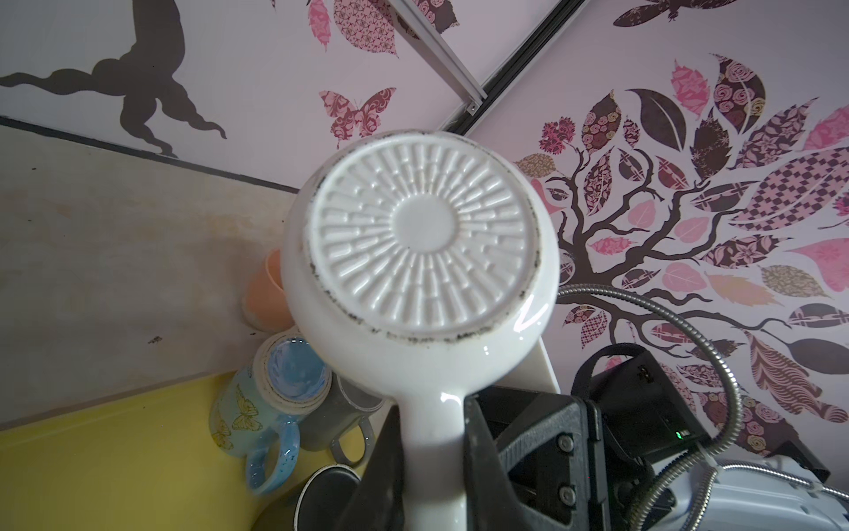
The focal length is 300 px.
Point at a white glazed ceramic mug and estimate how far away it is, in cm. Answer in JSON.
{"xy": [420, 266], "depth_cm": 8.4}
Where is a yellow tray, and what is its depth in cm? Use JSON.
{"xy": [122, 465], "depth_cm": 26.3}
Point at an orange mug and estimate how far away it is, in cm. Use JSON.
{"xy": [263, 303], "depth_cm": 39.1}
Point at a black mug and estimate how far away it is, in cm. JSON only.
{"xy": [349, 404], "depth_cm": 32.9}
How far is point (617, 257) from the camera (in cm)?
64.6
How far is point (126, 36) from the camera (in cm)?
39.4
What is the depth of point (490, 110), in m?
0.811
